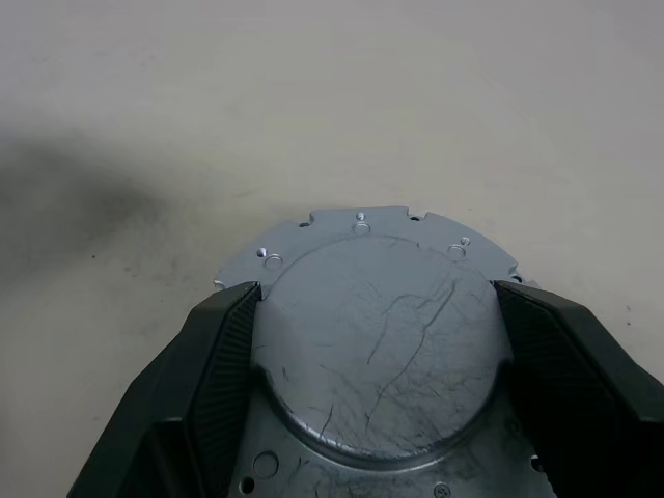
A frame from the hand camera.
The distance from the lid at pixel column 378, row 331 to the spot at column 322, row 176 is 9.0 centimetres.
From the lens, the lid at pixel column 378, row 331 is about 9.1 centimetres away.
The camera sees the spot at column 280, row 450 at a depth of 7.9 centimetres.
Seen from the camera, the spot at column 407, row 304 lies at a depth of 9.5 centimetres.
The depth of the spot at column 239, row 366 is 8.1 centimetres.
